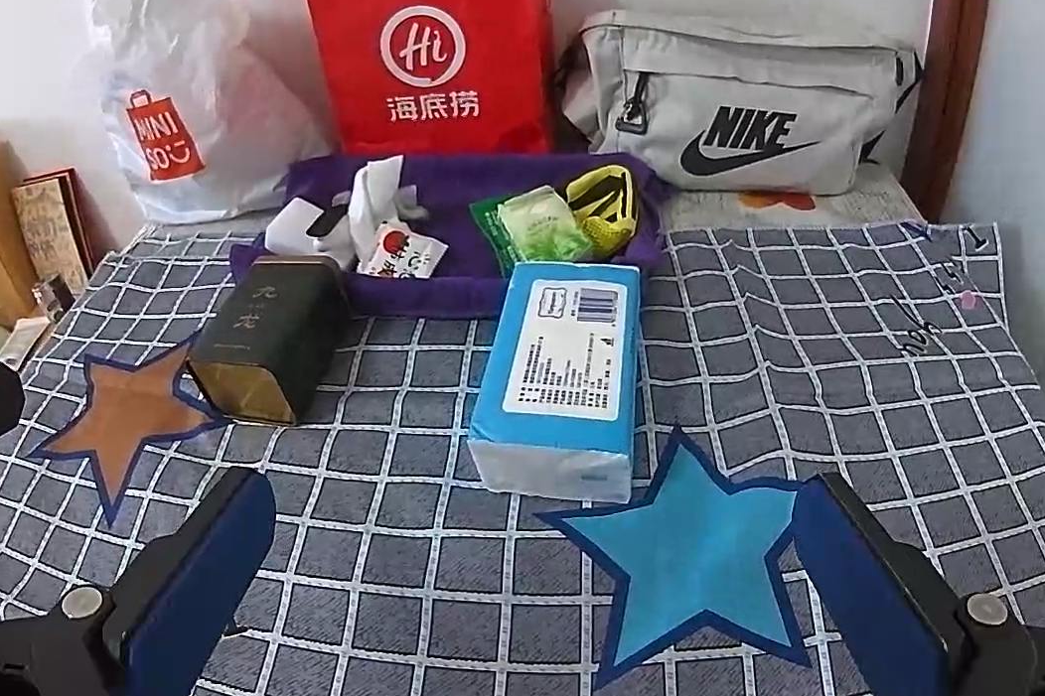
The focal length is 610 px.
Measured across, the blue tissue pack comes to 0.089 metres.
